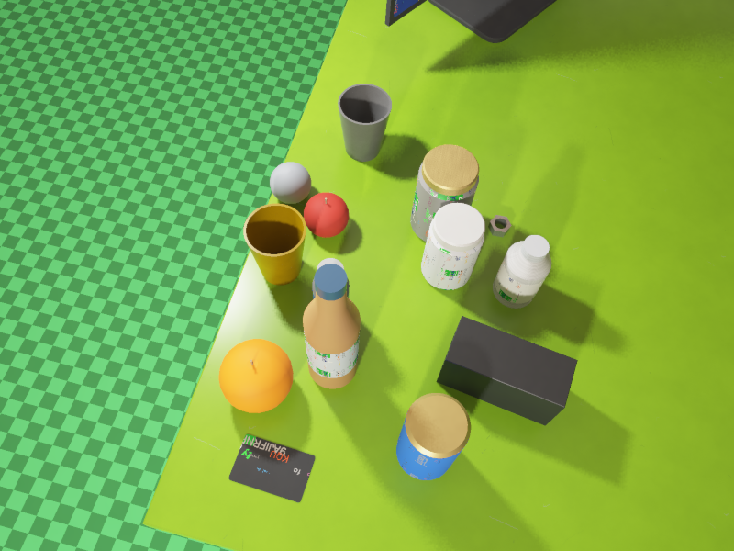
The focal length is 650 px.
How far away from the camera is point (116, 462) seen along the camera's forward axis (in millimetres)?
1647

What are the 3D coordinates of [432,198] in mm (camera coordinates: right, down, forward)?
(80, -94, 791)

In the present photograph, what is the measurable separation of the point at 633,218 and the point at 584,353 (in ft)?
0.750

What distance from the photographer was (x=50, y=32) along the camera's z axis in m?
2.342

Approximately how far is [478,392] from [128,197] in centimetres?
158.0

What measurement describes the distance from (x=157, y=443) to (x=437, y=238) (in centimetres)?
120.4

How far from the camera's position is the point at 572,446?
0.760 m

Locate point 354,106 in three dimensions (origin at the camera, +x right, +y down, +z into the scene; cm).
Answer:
(-1.8, -23.9, 91.6)

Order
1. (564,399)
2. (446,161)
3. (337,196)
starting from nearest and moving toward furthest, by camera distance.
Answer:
1. (564,399)
2. (446,161)
3. (337,196)

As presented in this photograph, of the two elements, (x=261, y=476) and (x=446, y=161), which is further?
(x=446, y=161)

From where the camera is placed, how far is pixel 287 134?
85.22 inches

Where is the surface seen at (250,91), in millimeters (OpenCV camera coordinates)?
(-403, -639, 2248)

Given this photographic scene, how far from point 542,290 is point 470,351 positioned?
0.184 m

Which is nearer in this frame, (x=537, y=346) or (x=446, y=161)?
(x=537, y=346)

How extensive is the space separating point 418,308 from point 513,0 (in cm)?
60.5

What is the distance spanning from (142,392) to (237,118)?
97.5cm

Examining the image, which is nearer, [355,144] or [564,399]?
[564,399]

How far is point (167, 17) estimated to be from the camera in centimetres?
240.0

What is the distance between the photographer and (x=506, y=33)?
1065 mm

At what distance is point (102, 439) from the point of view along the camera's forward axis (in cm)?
167.2

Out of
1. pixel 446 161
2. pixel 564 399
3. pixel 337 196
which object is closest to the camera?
pixel 564 399

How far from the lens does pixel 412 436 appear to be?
25.05 inches

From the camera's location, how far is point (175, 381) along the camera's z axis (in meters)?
1.752
